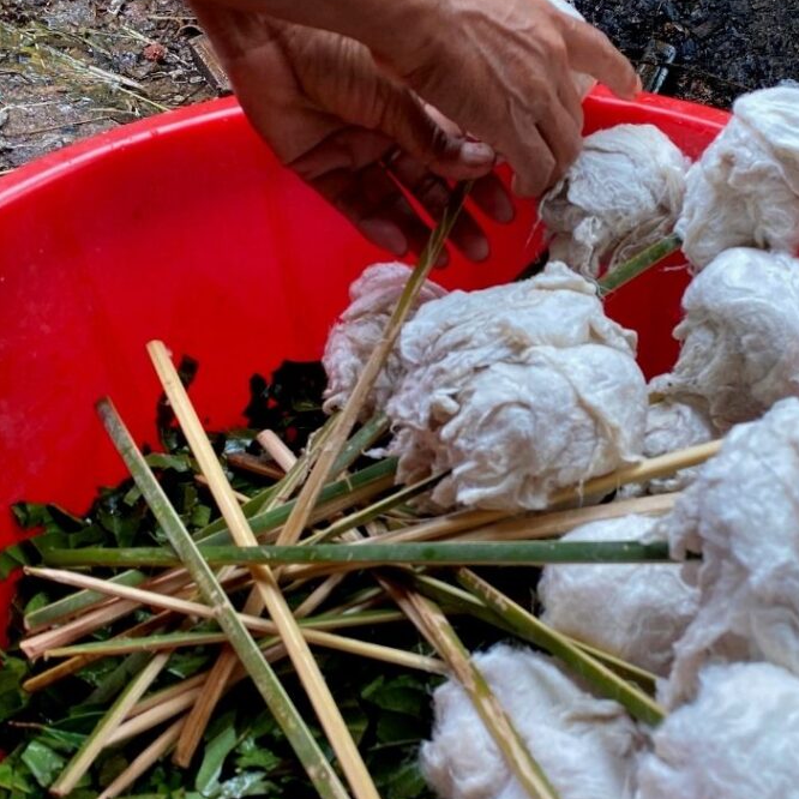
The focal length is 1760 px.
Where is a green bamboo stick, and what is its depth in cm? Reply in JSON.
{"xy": [377, 554], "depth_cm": 70.2}
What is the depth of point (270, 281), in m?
0.90
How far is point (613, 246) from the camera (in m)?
0.79
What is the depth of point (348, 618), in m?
0.72
